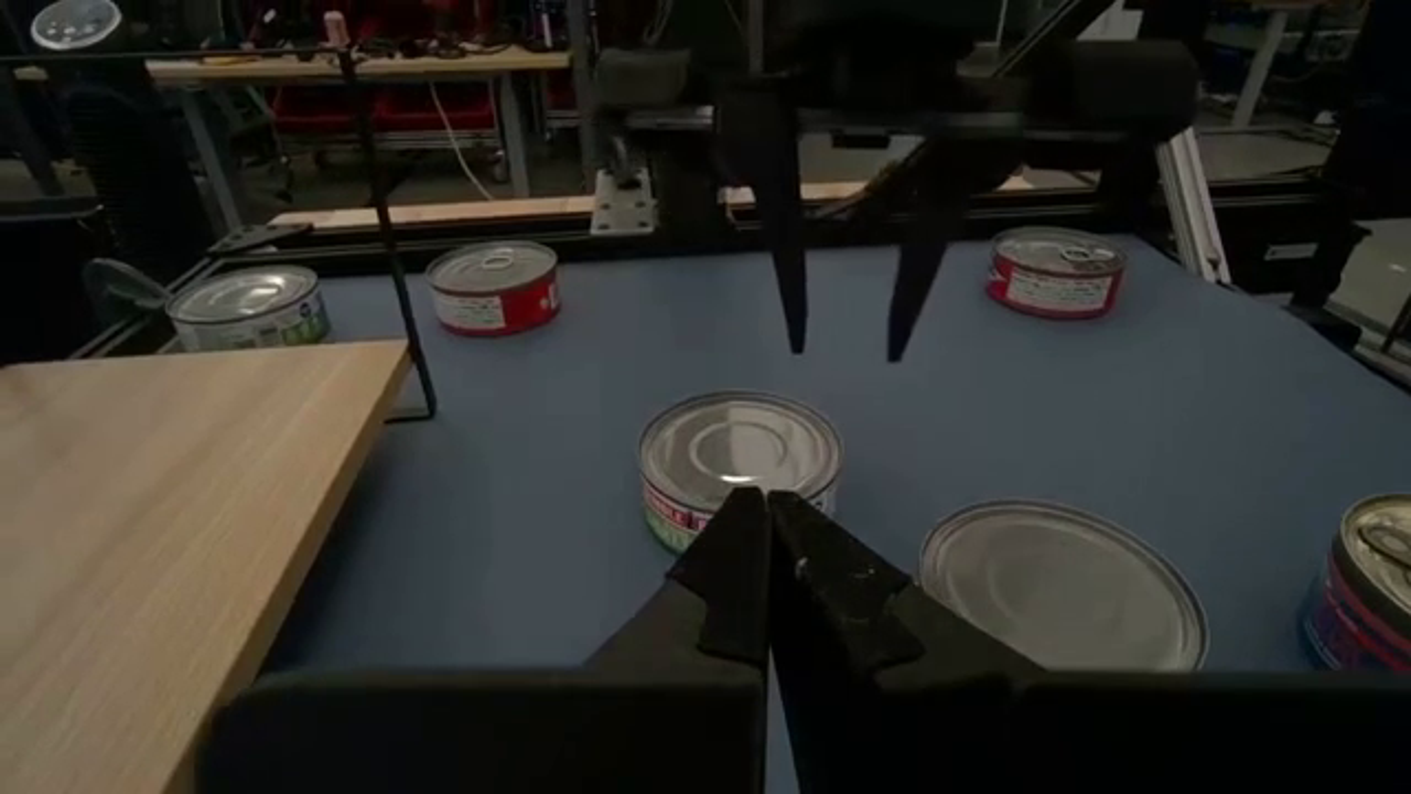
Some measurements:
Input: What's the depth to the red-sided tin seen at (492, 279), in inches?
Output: The depth is 17.8in.
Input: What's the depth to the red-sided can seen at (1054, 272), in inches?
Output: The depth is 17.6in.
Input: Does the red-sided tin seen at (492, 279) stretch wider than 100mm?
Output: no
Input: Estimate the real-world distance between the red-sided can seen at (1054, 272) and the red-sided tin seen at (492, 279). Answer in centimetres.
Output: That's roughly 35.6cm.
